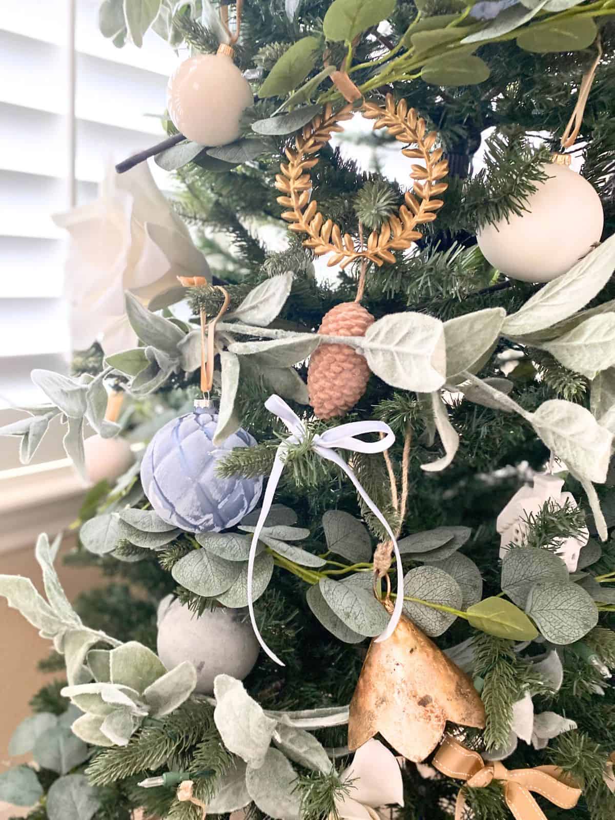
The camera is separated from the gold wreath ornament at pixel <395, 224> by 20.3 inches.
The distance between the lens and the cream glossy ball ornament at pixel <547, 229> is 19.4 inches.
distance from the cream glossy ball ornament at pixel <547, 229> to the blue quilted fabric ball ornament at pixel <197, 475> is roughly 10.1 inches
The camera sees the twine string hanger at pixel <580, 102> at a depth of 19.4 inches.
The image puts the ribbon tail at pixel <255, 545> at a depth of 20.1 inches.
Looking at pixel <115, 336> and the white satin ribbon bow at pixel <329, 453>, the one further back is pixel <115, 336>.
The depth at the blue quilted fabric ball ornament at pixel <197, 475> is 21.1 inches.
